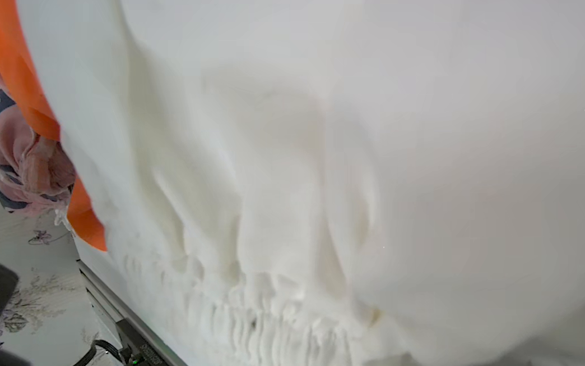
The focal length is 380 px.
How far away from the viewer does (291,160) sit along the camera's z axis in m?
0.088

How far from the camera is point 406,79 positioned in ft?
0.208

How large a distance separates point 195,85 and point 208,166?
0.76 inches

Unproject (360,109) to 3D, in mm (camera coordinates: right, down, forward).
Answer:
(13, -13, 71)

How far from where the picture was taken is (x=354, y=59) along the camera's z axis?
0.069 m

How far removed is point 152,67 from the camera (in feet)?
0.361

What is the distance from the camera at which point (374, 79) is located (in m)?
0.067

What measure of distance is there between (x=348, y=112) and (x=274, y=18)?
0.080 feet

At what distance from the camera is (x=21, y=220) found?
624 millimetres

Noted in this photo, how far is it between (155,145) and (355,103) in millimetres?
67

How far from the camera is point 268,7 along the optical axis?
3.20 inches

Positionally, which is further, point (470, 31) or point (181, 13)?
point (181, 13)

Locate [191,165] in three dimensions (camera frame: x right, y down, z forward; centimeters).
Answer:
(-2.6, -0.4, 11.1)

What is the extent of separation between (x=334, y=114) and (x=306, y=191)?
2.0 centimetres

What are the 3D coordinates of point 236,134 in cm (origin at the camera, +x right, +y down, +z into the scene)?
(-1.2, -1.1, 9.7)

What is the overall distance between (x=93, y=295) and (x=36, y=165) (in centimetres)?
32.1

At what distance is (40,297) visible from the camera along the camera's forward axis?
2.123ft

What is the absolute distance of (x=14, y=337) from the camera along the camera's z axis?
0.633 m

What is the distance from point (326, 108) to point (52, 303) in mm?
714
